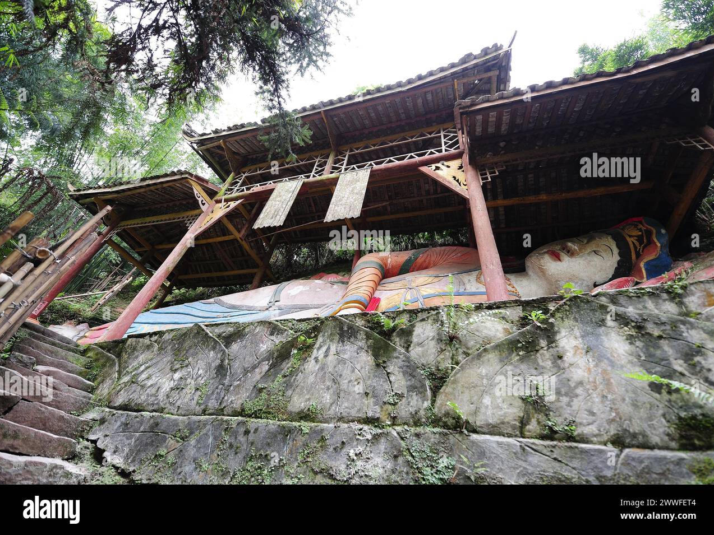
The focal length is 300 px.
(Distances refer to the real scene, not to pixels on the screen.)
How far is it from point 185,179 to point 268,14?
4176 millimetres

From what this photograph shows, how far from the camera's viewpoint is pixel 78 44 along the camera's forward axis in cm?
322

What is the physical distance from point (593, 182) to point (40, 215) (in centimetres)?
1006

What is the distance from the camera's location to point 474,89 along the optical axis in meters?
6.02

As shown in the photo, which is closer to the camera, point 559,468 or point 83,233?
point 559,468

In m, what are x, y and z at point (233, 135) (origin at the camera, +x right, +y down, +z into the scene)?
(-2.83, -3.03, 6.97)

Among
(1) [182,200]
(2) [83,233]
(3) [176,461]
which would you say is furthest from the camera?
(1) [182,200]

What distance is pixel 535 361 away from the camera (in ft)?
6.11

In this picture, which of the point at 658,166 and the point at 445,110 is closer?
the point at 658,166

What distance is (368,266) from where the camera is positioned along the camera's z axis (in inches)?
243

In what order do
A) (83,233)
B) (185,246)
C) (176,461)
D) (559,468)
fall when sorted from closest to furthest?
(559,468)
(176,461)
(83,233)
(185,246)

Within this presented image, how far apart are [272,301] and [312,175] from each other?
113 inches

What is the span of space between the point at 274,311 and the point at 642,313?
5.48 m

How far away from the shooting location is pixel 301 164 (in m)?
7.04

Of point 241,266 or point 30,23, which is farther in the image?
point 241,266

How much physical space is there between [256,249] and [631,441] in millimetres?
8567

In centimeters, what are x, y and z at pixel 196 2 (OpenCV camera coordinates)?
(-166, -275, 316)

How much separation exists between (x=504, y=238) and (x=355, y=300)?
3.67 metres

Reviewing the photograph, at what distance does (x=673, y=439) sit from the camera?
1.41 m

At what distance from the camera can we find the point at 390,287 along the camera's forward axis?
5627 mm

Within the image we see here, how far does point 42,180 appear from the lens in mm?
5662

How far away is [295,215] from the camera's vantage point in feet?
27.5

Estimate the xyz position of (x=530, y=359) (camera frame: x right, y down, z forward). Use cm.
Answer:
(108, 57, 188)
